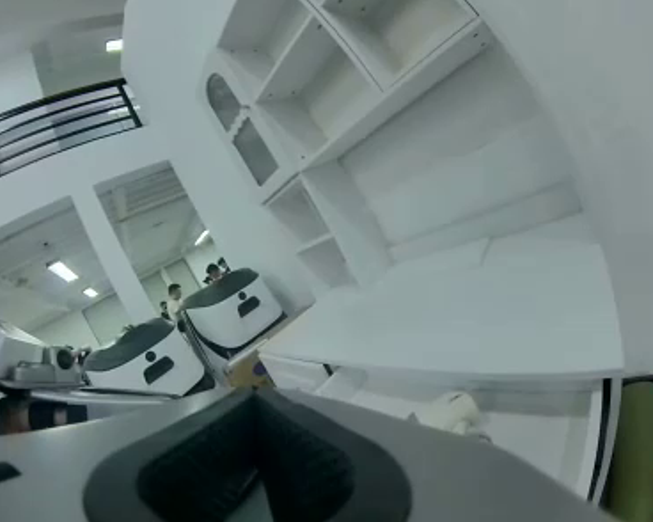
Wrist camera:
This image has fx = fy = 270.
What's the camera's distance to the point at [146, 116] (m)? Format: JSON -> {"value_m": 2.12}
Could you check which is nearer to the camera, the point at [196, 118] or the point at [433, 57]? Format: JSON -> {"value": "point at [433, 57]"}
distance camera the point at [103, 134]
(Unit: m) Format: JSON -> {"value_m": 1.99}
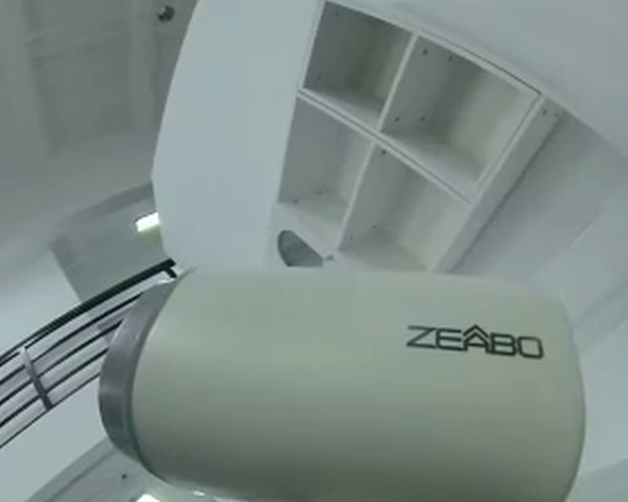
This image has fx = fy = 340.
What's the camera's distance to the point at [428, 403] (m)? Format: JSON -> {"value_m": 0.07}
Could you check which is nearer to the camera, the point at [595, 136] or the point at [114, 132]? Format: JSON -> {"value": "point at [595, 136]"}
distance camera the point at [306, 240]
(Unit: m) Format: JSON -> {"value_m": 1.28}
